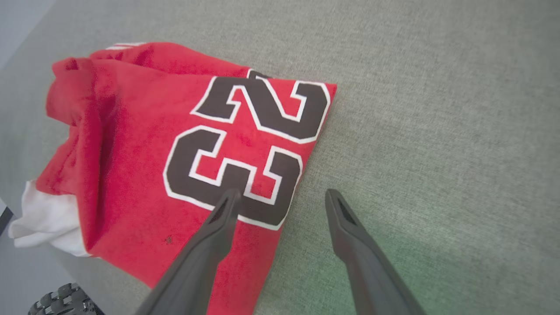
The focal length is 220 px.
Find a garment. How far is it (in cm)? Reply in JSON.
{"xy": [191, 128], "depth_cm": 12.9}
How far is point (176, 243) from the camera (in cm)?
12.1
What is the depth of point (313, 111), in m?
0.126
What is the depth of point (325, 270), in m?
0.124
